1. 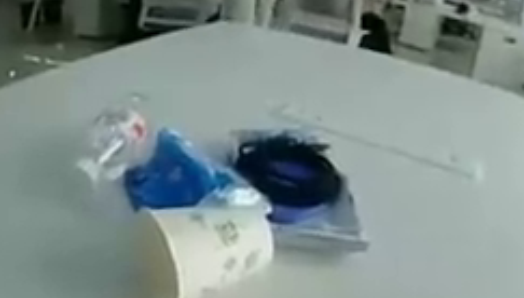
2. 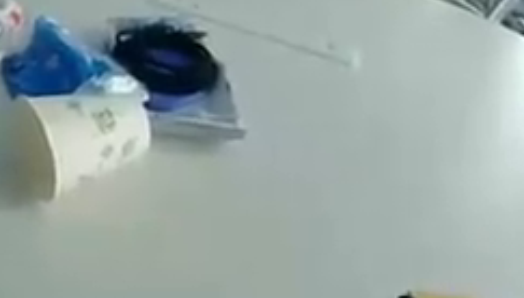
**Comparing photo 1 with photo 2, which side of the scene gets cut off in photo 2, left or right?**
left

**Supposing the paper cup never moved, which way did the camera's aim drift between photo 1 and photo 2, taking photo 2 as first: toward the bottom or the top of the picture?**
the top

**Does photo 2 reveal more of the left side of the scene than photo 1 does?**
no

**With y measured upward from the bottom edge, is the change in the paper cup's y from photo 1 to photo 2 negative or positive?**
positive

